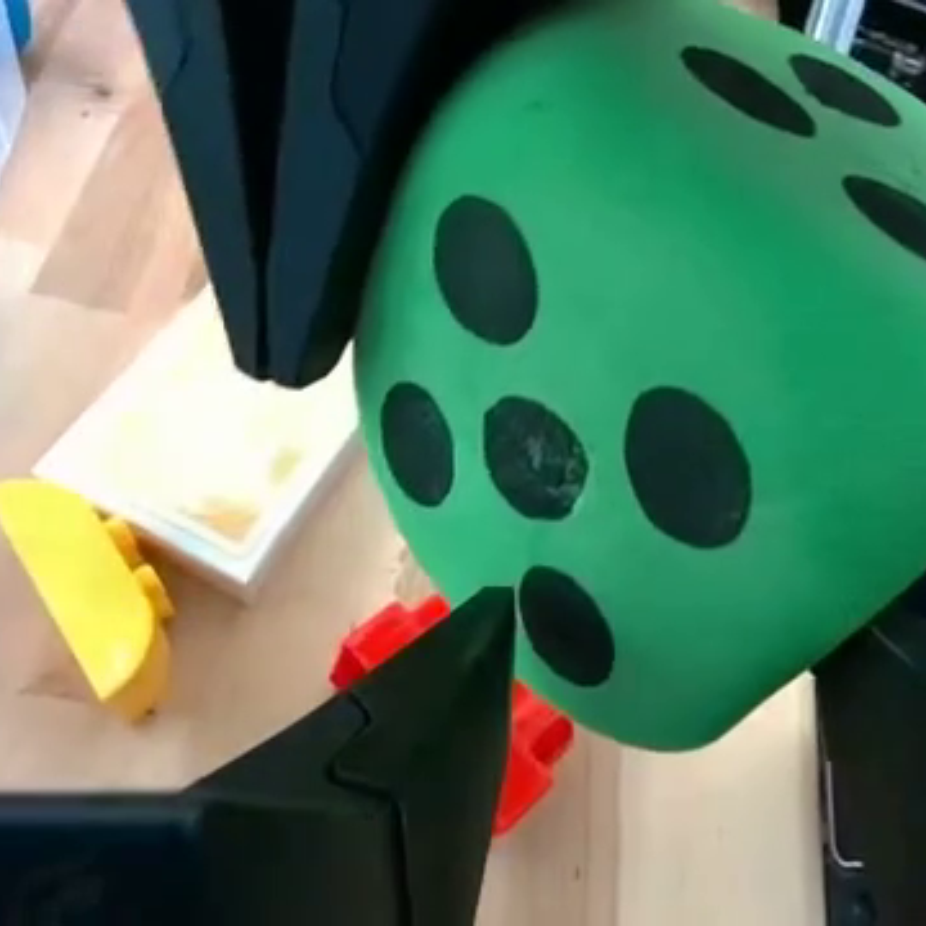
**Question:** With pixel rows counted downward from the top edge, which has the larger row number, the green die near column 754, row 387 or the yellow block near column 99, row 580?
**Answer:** the yellow block

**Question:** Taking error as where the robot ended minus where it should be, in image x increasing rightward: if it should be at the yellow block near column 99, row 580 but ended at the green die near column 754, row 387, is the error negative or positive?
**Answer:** positive

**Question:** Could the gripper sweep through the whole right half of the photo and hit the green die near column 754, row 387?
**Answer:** yes

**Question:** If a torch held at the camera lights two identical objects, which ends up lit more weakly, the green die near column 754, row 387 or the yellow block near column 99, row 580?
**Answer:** the yellow block

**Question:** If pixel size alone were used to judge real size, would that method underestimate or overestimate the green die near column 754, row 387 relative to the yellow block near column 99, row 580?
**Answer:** overestimate

